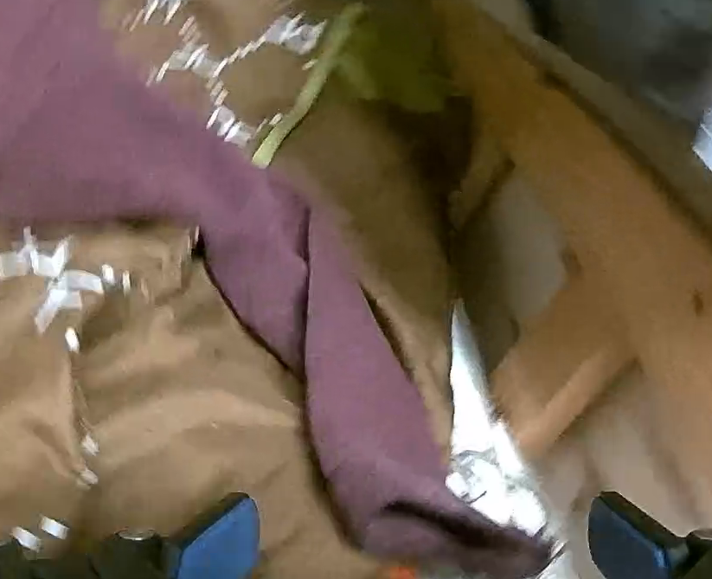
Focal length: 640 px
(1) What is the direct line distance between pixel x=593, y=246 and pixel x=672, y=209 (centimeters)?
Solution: 4.7
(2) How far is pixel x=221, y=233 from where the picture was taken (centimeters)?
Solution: 26.0
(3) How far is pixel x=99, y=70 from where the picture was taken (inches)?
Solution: 12.0
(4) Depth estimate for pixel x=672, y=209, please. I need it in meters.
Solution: 0.220
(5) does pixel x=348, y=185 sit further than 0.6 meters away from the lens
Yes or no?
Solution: no
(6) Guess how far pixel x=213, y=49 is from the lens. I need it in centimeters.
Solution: 38.4
